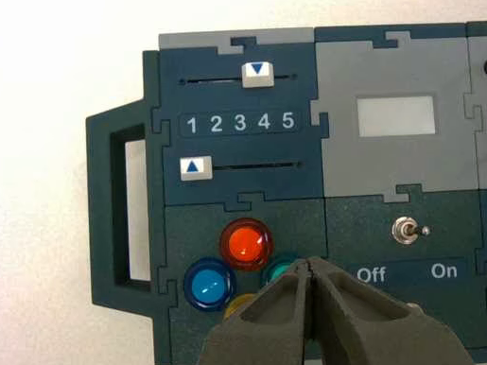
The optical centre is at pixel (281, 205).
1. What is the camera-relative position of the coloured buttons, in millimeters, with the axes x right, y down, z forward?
[-21, 22, 244]
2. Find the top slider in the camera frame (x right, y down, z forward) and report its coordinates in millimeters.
[-15, -79, 246]
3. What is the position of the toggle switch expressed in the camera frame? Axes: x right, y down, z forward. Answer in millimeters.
[76, 16, 256]
